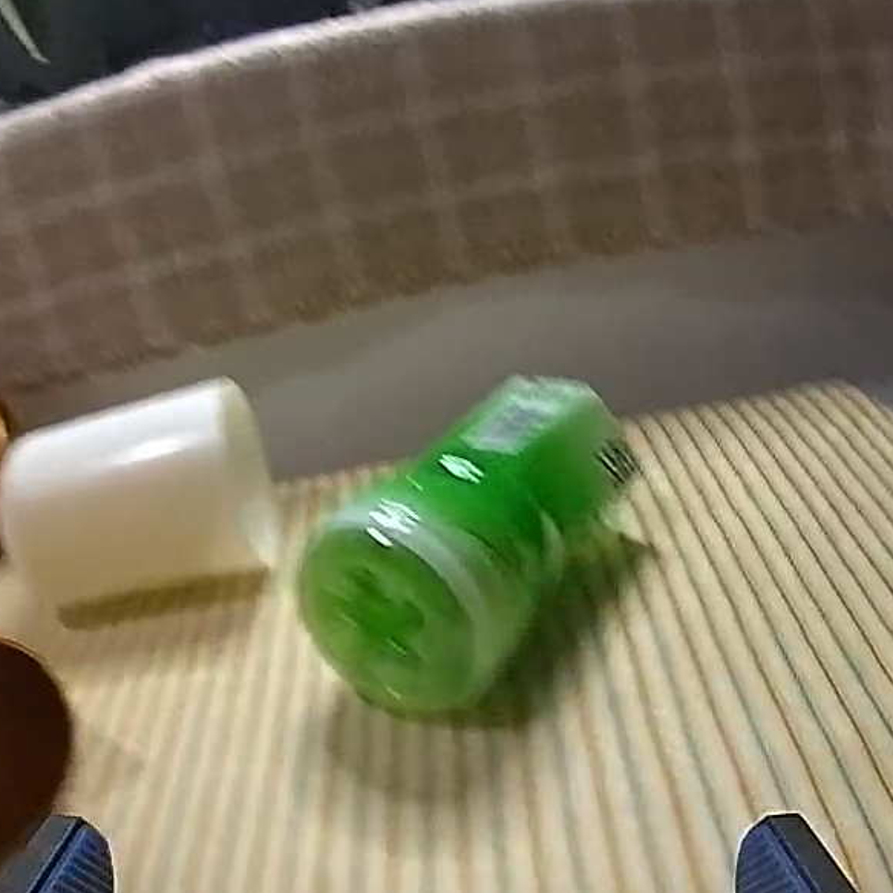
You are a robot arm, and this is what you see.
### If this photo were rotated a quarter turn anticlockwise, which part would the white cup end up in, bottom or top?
bottom

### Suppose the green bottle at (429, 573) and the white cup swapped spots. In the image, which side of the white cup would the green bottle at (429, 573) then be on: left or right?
left

